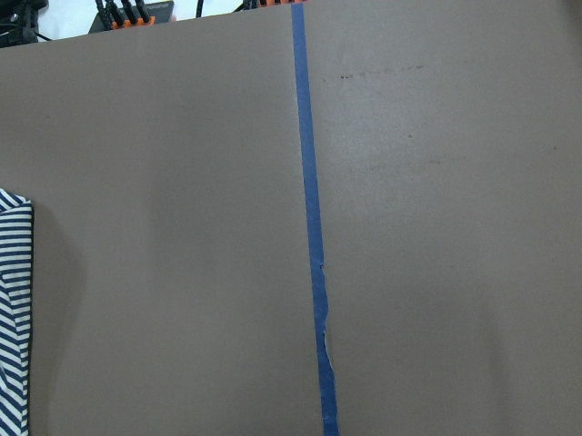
From where the camera stands, is the point at x=421, y=325 or the point at x=54, y=88 closer?
point at x=421, y=325
Can you measure the point at x=281, y=318 to the point at x=38, y=386, in metres? Roughly is fine.
0.18
Between the point at x=421, y=325 and the point at x=467, y=136, what's the distance, in metres? Roughly is fine.
0.14
depth of the point at x=281, y=318
Measure in metres. Roughly is fine.
0.29
How far does the point at x=38, y=386 lie from the point of view of this shot, in metres? Roughly is fine.
0.30
distance the point at x=303, y=401 and the point at x=493, y=132
Measure in metres. Roughly is fine.
0.23
